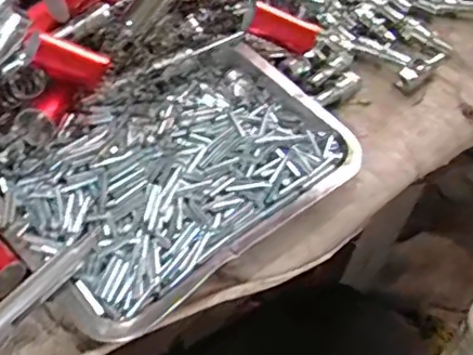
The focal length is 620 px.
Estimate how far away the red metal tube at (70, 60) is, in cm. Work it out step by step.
Edges: (33, 49), (105, 75)
True size ≈ 5.8 cm
Size in the image = √((105 - 33)² + (75 - 49)²) = 77 px
Distance from the camera = focal length · true size / size in the image = 620 · 5.8 / 77 = 46.7 cm
